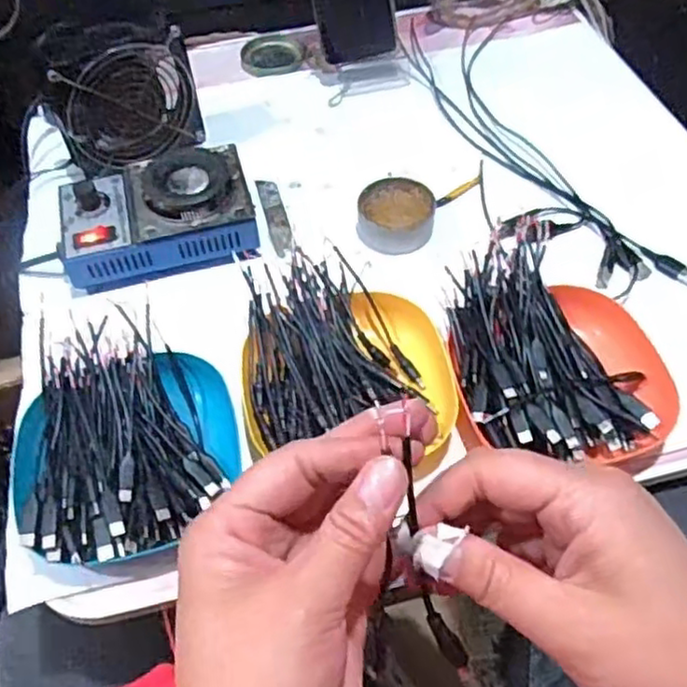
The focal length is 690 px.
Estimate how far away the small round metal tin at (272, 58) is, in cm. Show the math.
Edges: (240, 59), (305, 51)
Physical size ~ 6.9 cm
Size in pixels = sqrt((305 - 240)**2 + (59 - 51)**2) = 65 px
Depth = focal length * physical size / size in pixels = 690 * 6.9 / 65 = 73.2 cm
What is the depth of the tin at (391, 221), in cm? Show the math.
Edges: (357, 215), (434, 215)
Physical size ~ 6.4 cm
Size in pixels = 434 - 357 = 77 px
Depth = focal length * physical size / size in pixels = 690 * 6.4 / 77 = 57.4 cm
